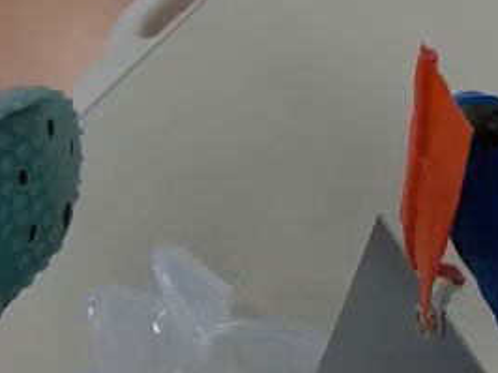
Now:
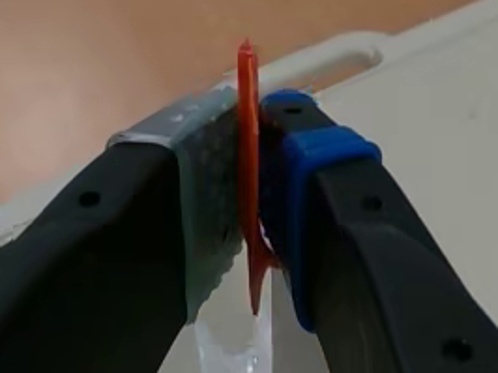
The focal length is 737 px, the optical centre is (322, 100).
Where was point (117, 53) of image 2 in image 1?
[91, 4]
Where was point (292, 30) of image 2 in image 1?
out of view
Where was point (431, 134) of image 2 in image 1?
out of view
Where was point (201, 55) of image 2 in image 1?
out of view
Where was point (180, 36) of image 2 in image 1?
out of view
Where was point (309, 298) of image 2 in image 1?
on the gripper
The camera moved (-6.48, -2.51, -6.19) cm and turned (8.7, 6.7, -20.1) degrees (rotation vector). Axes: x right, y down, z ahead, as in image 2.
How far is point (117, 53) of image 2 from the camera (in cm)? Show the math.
Match in image 1: (91, 4)
Lens distortion: small
Corrected for the turn = (91, 4) rotated by (-8.7, -6.7, 20.1) degrees = (28, 22)
Disparity in x = 28 - 117 = -89 px
Pixels from centre = 28 - 322 = -294 px
Depth = (focal length × move right - pixels from centre × move ahead) / disparity = (737 × (-6.48) - (-294) × (-6.19)) / (-89) = (-4775.76 - 1819.86) / (-89) = -6595.62 / (-89) = 74.1 cm
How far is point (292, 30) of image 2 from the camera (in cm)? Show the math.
Match in image 1: out of view, so can't triangulate
Estimated depth ≈ 76.4 cm
